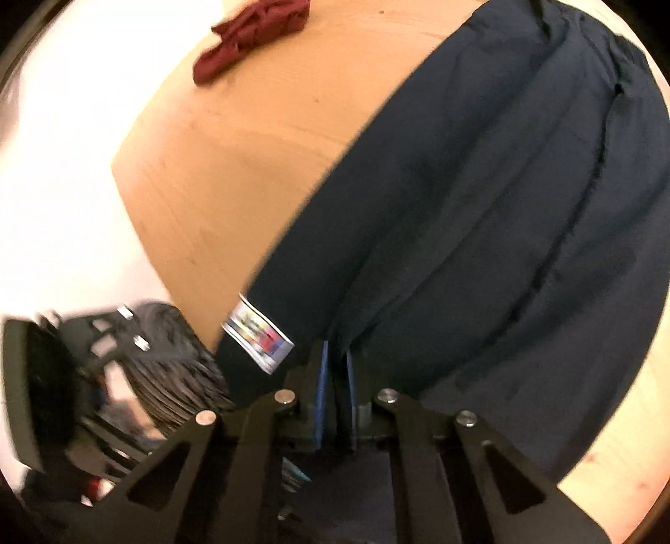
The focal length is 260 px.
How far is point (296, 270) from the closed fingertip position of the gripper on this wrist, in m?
0.048

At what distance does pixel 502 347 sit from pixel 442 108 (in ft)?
0.425

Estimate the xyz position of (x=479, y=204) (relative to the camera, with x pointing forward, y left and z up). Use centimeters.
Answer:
(10.2, -6.6, 3.5)

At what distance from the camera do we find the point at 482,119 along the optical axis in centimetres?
10.1

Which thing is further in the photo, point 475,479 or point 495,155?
point 495,155

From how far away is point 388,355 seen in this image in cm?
11.8

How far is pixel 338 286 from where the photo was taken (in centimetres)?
12.9

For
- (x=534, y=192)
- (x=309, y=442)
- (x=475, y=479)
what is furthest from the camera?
(x=534, y=192)

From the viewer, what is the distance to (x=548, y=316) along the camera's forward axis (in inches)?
3.70

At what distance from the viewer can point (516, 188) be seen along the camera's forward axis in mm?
98

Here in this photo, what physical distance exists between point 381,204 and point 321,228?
0.111ft

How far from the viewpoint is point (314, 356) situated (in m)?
0.110

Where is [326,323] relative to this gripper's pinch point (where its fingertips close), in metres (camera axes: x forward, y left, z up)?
(0.002, 0.006, 0.014)

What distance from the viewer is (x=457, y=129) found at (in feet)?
0.350

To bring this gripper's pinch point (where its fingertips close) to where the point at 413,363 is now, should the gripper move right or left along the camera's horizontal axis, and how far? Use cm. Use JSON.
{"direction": "right", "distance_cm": 3.6}

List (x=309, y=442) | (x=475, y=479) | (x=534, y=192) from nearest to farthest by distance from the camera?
1. (x=475, y=479)
2. (x=309, y=442)
3. (x=534, y=192)

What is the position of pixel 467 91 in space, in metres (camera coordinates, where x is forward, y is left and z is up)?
(0.103, -0.075, 0.107)

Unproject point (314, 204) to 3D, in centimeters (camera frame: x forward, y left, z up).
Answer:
(13.9, 1.2, 4.2)

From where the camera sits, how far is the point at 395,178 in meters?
0.120

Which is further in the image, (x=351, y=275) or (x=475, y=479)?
(x=351, y=275)

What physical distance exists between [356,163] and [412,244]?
5.7cm

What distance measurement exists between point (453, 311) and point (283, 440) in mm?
89

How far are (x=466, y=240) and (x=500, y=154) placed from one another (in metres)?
0.049

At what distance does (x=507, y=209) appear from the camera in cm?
10.0

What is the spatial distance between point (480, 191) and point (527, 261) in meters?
0.041

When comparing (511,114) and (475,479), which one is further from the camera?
(511,114)
